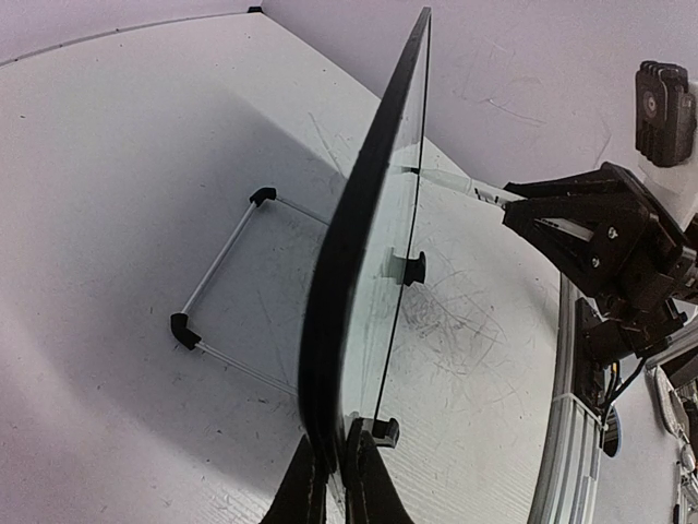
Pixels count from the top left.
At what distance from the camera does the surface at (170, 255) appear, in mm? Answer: 252 mm
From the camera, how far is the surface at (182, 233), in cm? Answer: 26.7 cm
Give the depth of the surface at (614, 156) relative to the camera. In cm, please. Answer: 45.1 cm
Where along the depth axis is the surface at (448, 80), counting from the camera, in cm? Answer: 52.9 cm
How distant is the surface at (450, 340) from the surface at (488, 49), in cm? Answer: 42.7 cm
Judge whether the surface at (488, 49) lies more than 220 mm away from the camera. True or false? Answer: True
